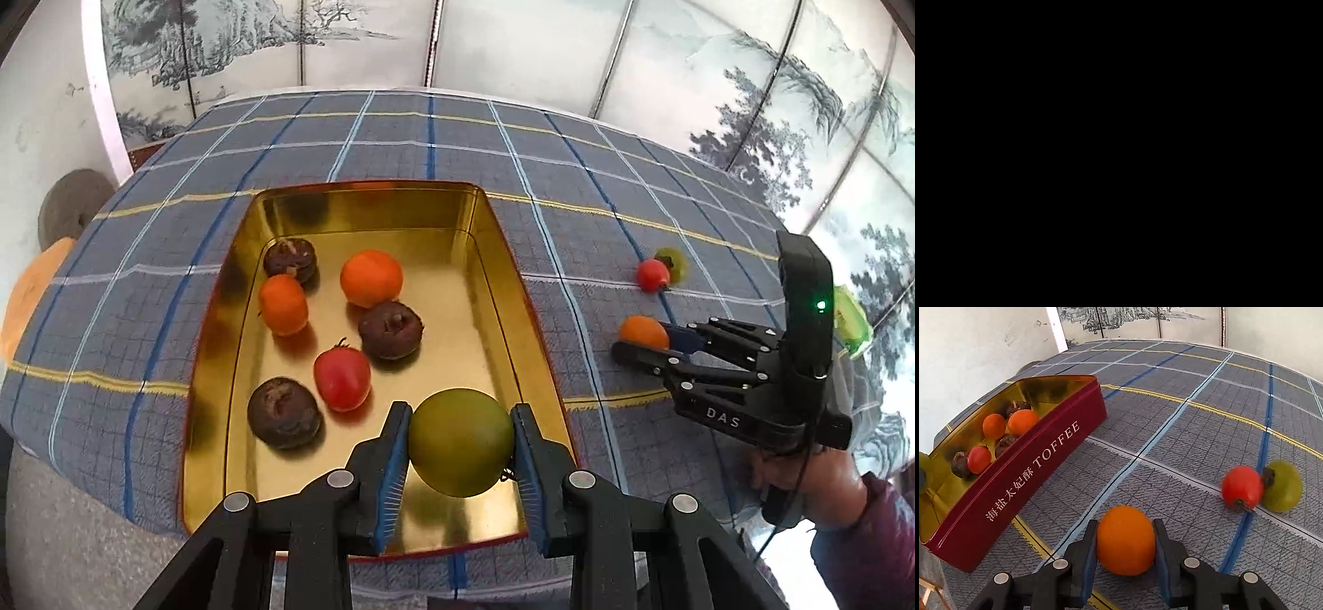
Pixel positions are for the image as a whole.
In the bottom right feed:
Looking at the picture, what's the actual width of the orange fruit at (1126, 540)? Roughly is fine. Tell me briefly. Width-wise, the orange fruit at (1126, 540) comes in at 3 cm.
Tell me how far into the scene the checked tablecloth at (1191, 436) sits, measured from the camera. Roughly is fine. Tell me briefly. The checked tablecloth at (1191, 436) sits 18 cm from the camera.
